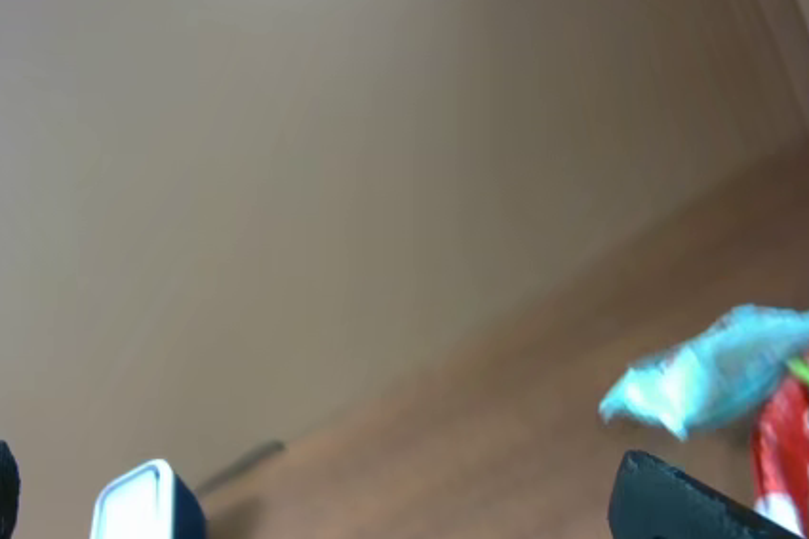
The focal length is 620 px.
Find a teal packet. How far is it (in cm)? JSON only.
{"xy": [716, 368], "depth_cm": 37.1}
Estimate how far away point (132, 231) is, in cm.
61.9
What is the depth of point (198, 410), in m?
0.669
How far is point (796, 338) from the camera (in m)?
0.366
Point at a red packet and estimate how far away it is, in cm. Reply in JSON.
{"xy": [781, 471], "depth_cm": 31.6}
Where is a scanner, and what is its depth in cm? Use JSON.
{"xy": [147, 530], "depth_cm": 53.6}
